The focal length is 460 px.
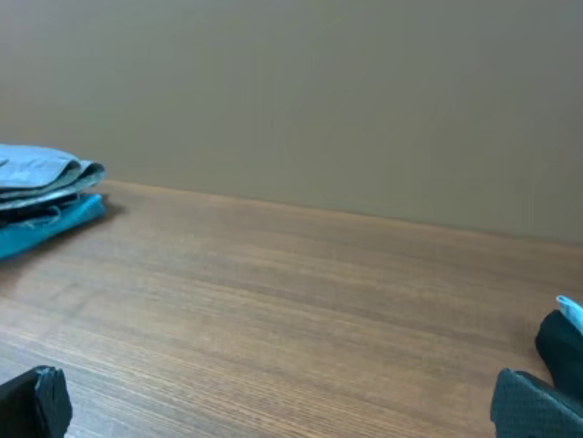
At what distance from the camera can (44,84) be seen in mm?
760

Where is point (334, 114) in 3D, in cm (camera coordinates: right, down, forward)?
(5.5, -13.5, 60.2)

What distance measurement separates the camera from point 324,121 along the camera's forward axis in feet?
2.004

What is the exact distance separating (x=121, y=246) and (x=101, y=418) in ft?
0.896

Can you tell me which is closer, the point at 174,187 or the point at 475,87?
the point at 475,87

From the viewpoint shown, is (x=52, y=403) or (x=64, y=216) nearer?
(x=52, y=403)

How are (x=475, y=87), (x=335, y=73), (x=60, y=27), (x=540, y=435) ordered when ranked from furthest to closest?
1. (x=60, y=27)
2. (x=335, y=73)
3. (x=475, y=87)
4. (x=540, y=435)

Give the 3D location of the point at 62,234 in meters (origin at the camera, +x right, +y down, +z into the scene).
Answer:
(-0.299, 0.020, 0.592)

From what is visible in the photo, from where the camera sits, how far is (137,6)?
2.099 feet

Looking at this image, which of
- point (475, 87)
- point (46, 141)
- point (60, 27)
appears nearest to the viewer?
point (475, 87)

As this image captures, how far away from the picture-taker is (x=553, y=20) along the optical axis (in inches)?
18.75

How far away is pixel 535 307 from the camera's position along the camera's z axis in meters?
0.443

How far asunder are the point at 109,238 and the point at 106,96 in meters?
0.267

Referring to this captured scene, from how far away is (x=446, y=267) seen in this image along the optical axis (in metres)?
0.510

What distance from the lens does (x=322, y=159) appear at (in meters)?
0.633

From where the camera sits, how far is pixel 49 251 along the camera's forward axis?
55.1 cm

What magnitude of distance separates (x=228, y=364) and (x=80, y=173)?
377 mm

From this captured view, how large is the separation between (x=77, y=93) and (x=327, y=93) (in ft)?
1.385

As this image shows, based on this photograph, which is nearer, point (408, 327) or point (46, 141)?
point (408, 327)

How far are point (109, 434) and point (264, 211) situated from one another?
1.270 ft

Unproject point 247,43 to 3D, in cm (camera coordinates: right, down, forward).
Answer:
(-5.8, -23.0, 60.5)

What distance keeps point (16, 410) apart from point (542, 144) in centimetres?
57.1

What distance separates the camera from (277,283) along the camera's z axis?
0.485 metres
